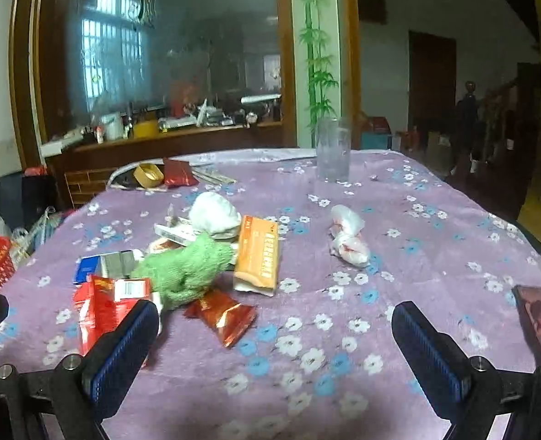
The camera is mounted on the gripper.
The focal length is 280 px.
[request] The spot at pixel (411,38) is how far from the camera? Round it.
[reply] 133 inches
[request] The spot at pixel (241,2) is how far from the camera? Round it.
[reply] 36 inches
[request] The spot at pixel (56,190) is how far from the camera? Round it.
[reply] 46 inches
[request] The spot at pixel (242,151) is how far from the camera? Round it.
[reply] 33 inches
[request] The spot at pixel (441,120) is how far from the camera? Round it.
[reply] 148 inches
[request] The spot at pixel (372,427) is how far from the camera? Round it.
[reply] 6 inches
